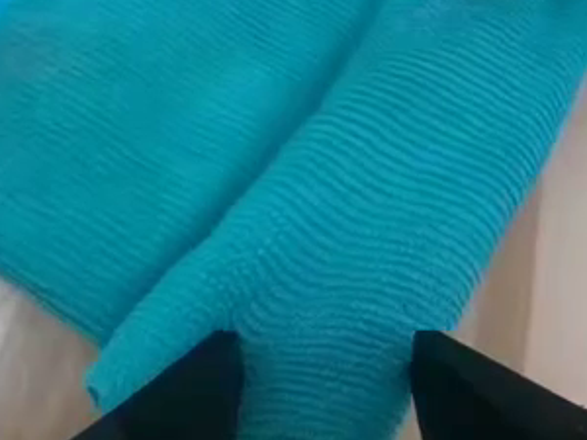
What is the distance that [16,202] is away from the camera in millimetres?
117

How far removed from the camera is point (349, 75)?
0.137 m

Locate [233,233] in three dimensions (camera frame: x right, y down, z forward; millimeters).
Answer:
(-11, 3, 117)

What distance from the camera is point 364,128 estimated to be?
0.425ft

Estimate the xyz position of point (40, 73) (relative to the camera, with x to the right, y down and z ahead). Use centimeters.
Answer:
(-5.2, -3.0, 12.8)

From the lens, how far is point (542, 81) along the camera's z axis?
0.146m

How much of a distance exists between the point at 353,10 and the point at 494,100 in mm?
39

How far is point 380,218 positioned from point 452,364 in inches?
1.58

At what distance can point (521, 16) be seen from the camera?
0.500 feet

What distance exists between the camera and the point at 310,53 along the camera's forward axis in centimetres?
14.5

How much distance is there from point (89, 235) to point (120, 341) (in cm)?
2.3

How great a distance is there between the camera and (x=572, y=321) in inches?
5.55

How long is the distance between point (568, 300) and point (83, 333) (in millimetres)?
104

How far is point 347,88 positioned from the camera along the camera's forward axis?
135mm

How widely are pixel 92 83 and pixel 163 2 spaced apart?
0.083 feet

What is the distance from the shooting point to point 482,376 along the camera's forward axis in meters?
0.085

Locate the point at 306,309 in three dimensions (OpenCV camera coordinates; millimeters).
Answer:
(2, 16, 115)

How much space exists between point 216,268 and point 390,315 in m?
0.033
